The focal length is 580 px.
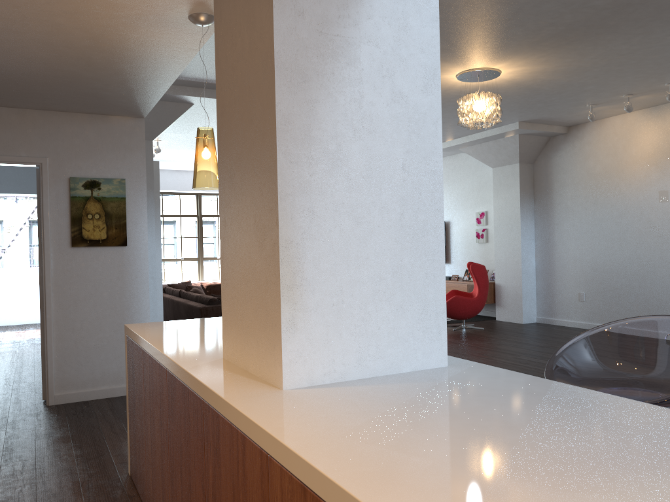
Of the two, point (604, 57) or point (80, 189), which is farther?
point (604, 57)

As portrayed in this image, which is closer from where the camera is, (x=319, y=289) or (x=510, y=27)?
(x=319, y=289)

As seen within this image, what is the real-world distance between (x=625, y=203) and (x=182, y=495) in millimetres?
7455

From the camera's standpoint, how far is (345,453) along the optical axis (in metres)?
1.15

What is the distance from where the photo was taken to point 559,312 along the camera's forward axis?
889 centimetres

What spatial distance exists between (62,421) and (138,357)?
198cm

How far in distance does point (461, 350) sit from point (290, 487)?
6040 millimetres

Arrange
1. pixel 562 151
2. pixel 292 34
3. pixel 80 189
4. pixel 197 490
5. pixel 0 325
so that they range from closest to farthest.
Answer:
pixel 292 34 → pixel 197 490 → pixel 80 189 → pixel 562 151 → pixel 0 325

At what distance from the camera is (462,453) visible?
1136 millimetres

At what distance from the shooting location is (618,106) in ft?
24.3

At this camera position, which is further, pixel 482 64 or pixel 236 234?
pixel 482 64

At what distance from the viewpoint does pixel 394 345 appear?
6.11 ft

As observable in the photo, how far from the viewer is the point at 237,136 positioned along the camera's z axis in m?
2.00

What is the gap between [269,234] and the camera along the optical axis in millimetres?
1751

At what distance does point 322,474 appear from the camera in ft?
3.46

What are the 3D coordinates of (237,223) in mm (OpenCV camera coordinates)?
(-337, -97, 2015)

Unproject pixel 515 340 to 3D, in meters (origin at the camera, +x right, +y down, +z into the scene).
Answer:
(2.37, 1.17, 7.63)

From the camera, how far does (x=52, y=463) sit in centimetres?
353

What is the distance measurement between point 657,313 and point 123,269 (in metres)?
6.52

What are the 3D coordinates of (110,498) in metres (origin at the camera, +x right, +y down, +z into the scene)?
(-1.17, 1.29, 3.01)

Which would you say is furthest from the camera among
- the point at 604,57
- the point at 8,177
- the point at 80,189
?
the point at 8,177

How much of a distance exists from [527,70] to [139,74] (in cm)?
375

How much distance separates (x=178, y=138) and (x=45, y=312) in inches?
175
